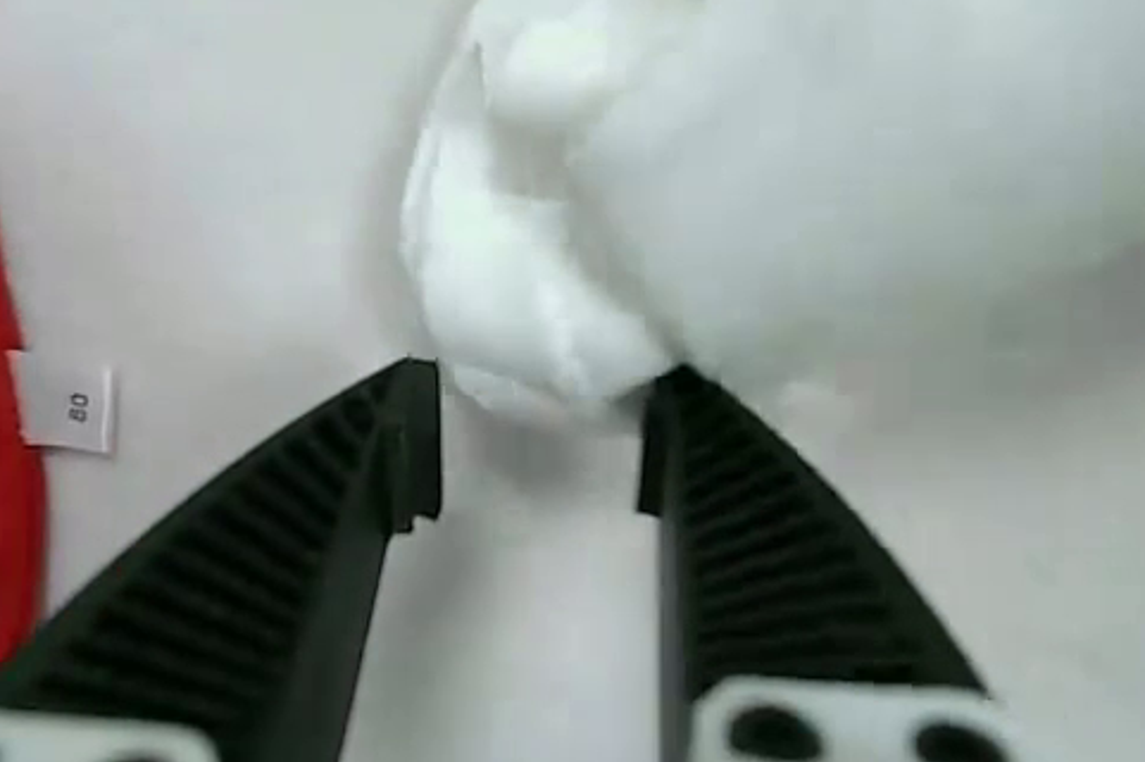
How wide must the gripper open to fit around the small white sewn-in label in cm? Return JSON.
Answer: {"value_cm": 1.6}
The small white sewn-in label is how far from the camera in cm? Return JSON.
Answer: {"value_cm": 17.1}
